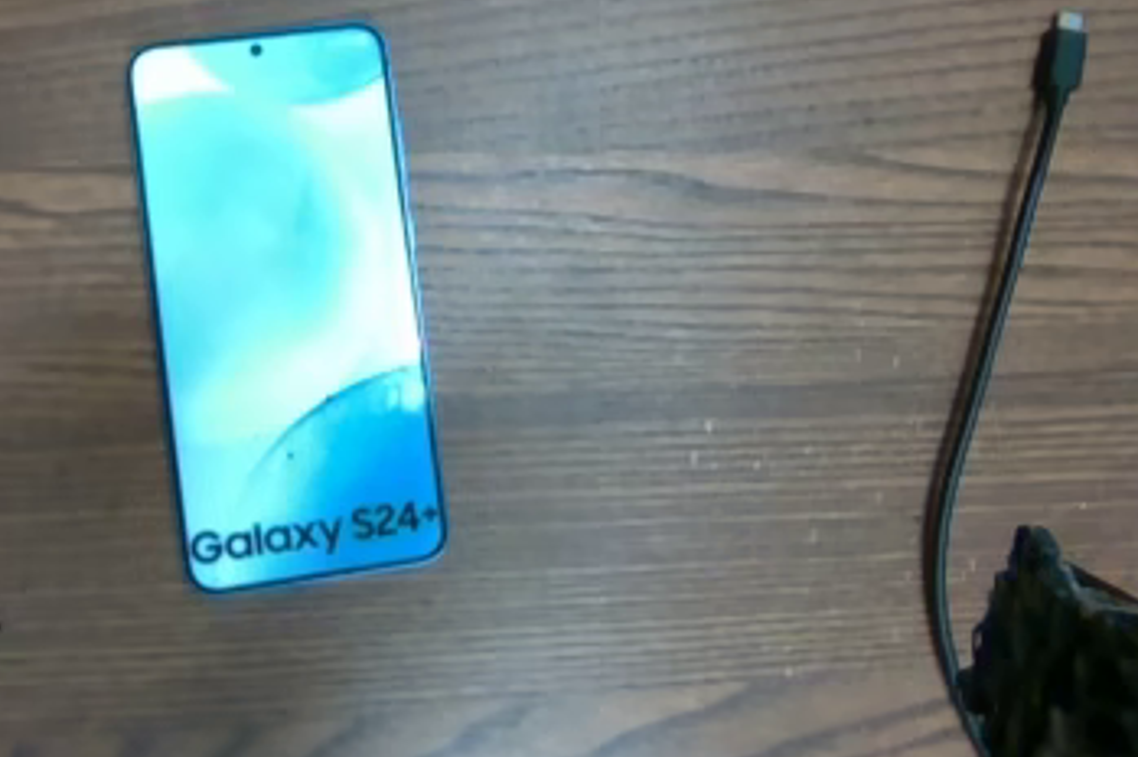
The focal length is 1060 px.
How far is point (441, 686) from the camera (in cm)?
31.3
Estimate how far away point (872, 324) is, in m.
0.336
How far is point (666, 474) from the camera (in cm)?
32.5
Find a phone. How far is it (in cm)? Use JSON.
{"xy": [269, 135], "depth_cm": 30.6}
